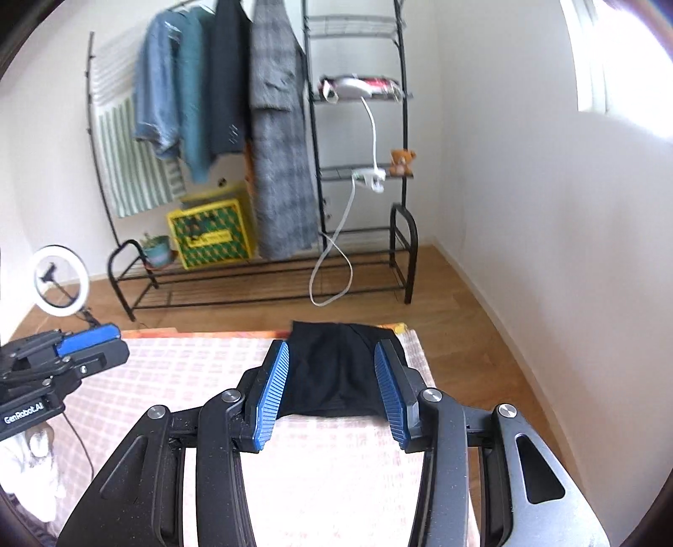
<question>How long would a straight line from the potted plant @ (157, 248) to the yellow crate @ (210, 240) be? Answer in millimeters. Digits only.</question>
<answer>324</answer>
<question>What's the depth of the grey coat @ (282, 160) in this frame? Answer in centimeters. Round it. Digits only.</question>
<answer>69</answer>
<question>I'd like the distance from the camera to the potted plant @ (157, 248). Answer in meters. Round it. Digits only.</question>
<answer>0.99</answer>
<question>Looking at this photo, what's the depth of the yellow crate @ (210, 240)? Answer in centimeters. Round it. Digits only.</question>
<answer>93</answer>
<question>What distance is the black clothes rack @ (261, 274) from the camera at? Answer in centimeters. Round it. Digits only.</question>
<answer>130</answer>
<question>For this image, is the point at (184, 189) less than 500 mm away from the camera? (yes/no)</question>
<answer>No</answer>
